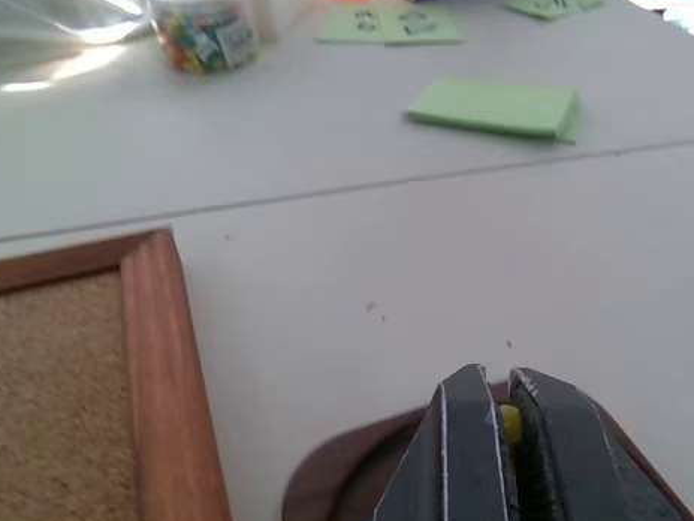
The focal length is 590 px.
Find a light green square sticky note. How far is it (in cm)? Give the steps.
Location: (406, 26)
Opposite edges: (382, 23), (453, 23)
Size in the image = 453 − 382 = 71 px
True size ≈ 5.5 cm
Depth = focal length × true size ÷ size in the image = 590 × 5.5 ÷ 71 = 45.7 cm
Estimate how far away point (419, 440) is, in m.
0.075
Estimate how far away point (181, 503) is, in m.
0.142
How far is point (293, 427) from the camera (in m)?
0.172
